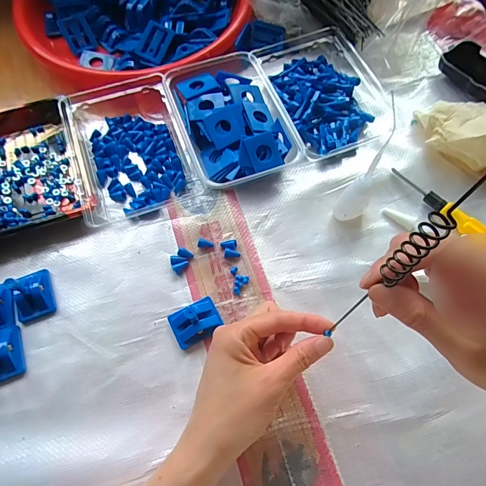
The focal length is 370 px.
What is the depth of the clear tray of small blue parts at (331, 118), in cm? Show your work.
Edges: (302, 34), (359, 146)
Physical size: about 14.9 cm
Apparent size = sqrt((359 - 302)^2 + (146 - 34)^2) = 126 px
Distance from the camera = focal length * physical size / apparent size = 370 * 14.9 / 126 = 43.8 cm
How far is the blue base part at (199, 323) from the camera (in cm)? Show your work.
Edges: (173, 334), (218, 311)
Physical size: about 4.6 cm
Apparent size = sqrt((218 - 173)^2 + (334 - 311)^2) = 51 px
Distance from the camera = focal length * physical size / apparent size = 370 * 4.6 / 51 = 33.4 cm
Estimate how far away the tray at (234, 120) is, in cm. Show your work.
Edges: (209, 60), (255, 179)
Physical size: about 14.2 cm
Apparent size = sqrt((255 - 209)^2 + (179 - 60)^2) = 128 px
Distance from the camera = focal length * physical size / apparent size = 370 * 14.2 / 128 = 41.0 cm
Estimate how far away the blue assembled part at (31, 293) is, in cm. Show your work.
Edges: (0, 286), (49, 272)
Physical size: about 4.7 cm
Apparent size = sqrt((49 - 0)^2 + (286 - 272)^2) = 51 px
Distance from the camera = focal length * physical size / apparent size = 370 * 4.7 / 51 = 34.1 cm
